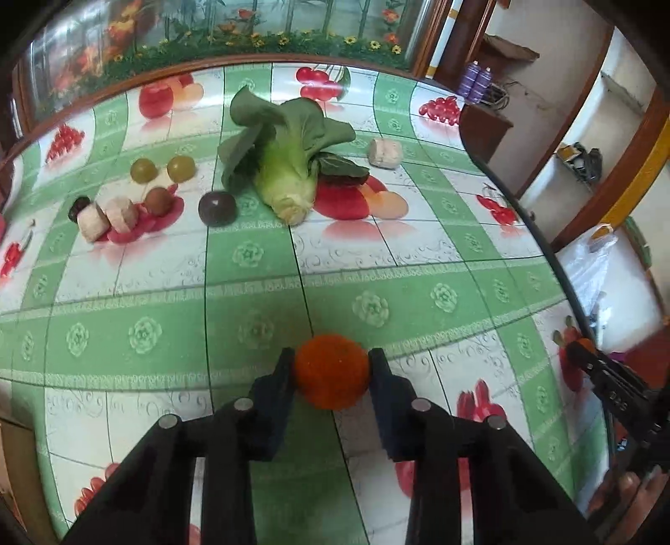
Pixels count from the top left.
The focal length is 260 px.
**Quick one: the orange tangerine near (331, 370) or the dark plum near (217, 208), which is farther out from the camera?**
the dark plum

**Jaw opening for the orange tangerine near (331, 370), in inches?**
about 1.2 in

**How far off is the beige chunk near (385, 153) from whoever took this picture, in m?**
about 0.220 m

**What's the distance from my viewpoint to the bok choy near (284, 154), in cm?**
about 15.7 cm

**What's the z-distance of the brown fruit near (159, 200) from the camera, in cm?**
about 15.2 cm

